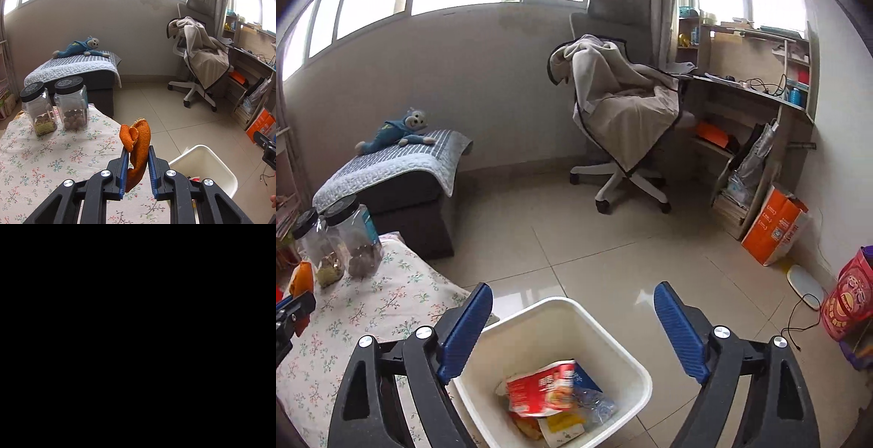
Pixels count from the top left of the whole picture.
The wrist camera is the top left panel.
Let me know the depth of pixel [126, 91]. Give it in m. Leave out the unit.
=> 1.157
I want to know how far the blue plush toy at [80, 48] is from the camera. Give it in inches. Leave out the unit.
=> 29.0
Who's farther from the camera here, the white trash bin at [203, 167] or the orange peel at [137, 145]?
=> white trash bin
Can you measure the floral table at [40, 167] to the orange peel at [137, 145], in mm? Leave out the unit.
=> 335
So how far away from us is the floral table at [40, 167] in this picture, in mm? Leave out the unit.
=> 241
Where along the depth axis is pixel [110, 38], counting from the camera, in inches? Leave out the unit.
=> 39.1
